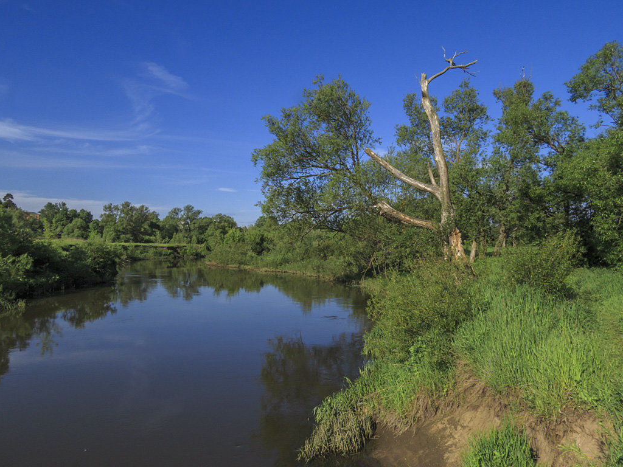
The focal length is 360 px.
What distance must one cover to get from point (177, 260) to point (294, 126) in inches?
2148

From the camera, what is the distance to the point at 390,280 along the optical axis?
10037mm

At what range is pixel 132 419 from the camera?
28.6 feet

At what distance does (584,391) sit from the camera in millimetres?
4999

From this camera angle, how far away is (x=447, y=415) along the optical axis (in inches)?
264

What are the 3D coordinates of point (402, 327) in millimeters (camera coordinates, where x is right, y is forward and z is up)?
(2091, 8247, -2159)

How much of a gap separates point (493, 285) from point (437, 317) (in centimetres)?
221

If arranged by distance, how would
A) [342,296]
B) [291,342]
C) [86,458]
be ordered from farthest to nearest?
1. [342,296]
2. [291,342]
3. [86,458]

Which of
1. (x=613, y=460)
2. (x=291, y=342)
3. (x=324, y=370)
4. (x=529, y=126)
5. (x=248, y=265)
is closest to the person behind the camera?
(x=613, y=460)

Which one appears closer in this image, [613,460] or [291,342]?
[613,460]

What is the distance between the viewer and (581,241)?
16.8 meters

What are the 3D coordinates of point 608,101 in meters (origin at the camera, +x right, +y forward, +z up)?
(16.91, 20.59, 7.55)

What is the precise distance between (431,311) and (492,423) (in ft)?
7.92

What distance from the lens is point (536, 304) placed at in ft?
23.8

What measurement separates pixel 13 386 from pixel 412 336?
11.9 meters

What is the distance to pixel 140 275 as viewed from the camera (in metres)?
42.3

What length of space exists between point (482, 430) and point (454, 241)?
22.8ft

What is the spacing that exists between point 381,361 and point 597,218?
10.8m

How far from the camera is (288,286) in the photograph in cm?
3273

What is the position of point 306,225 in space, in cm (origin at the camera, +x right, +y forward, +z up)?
(-25, 1973, 46)

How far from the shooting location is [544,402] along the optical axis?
5.27 m

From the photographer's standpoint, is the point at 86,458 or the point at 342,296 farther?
the point at 342,296

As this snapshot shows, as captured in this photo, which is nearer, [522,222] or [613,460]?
[613,460]
